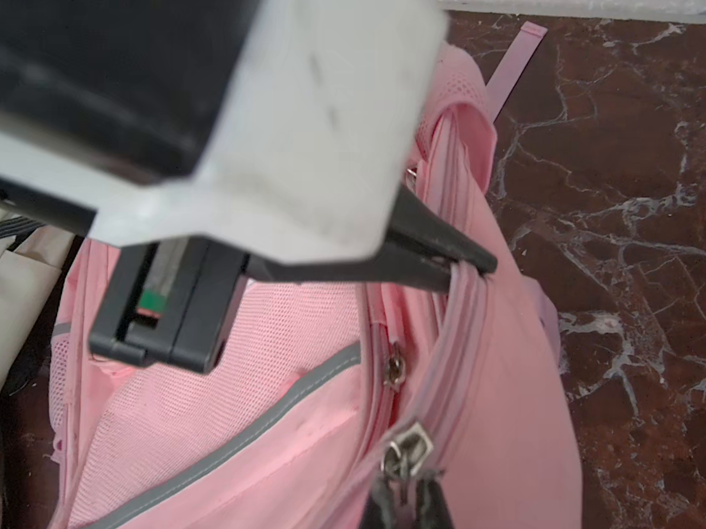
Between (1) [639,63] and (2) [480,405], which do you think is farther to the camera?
(1) [639,63]

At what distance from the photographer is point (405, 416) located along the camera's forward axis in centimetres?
10.4

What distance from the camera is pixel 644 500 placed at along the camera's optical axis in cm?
29.5

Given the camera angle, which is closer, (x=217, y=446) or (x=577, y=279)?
(x=217, y=446)

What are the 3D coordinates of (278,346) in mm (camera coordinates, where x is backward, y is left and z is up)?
(-210, 34, -36)

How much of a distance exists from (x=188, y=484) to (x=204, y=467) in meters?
0.010

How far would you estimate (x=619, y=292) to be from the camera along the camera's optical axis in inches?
13.61

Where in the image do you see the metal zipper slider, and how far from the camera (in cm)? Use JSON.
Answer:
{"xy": [410, 445], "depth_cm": 9.9}

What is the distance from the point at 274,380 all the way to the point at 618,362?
0.916ft

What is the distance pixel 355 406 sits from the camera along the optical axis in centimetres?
16.7

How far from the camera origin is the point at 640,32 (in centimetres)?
42.7

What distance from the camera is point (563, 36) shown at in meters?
0.445

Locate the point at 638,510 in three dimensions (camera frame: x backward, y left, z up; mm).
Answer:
(-294, -207, -166)

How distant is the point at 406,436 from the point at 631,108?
443 millimetres

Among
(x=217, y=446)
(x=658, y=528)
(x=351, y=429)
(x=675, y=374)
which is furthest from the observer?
(x=675, y=374)

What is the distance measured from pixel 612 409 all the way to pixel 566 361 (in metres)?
0.046

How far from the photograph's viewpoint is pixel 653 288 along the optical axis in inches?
13.42

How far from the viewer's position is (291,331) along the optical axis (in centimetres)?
20.7
